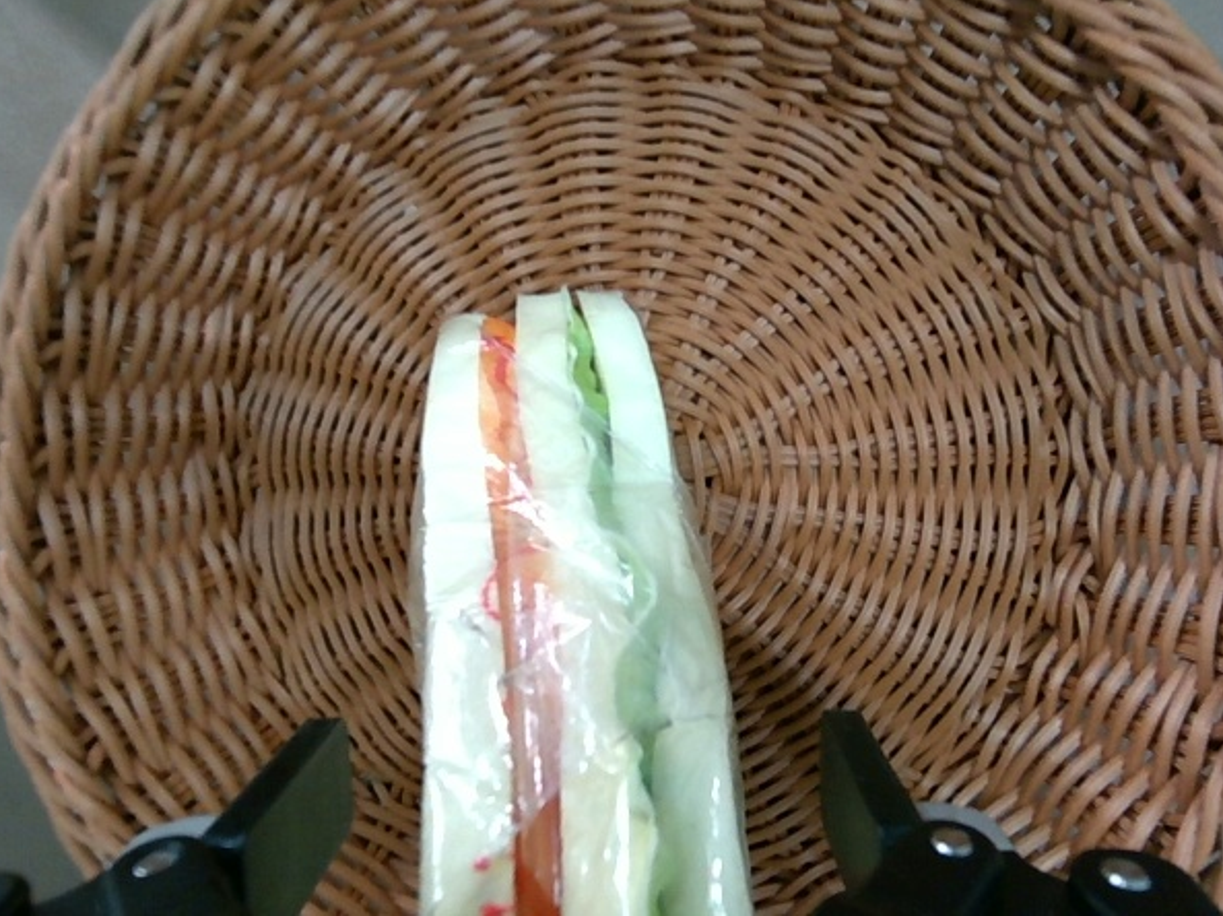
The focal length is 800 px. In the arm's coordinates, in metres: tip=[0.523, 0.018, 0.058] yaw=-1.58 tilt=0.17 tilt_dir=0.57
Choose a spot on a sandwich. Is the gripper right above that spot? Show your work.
Sandwich: pixel (574, 648)
Going straight down, the gripper lands at: (580, 689)
Error right in the picture: about 0.006 m
Error up in the picture: about 0.019 m
Picture right, in the arm's axes = (cos(yaw), sin(yaw)) = (cos(-1.58), sin(-1.58)) = (-0.009, -1.000)
Picture up, in the arm's axes = (-sin(yaw), cos(yaw)) = (1.000, -0.009)
Move = error right * picture right + error up * picture up = 0.006 * (-0.009, -1.000) + 0.019 * (1.000, -0.009) = (0.019, -0.006) m
Target = tip + move = (0.523, 0.018) + (0.019, -0.006) = (0.542, 0.012) m
Distance to move = sqrt(0.019^2 + (-0.006)^2) = 0.01992 m
Lined up (within 0.02 m)? 0.01992 < 0.02, so yes
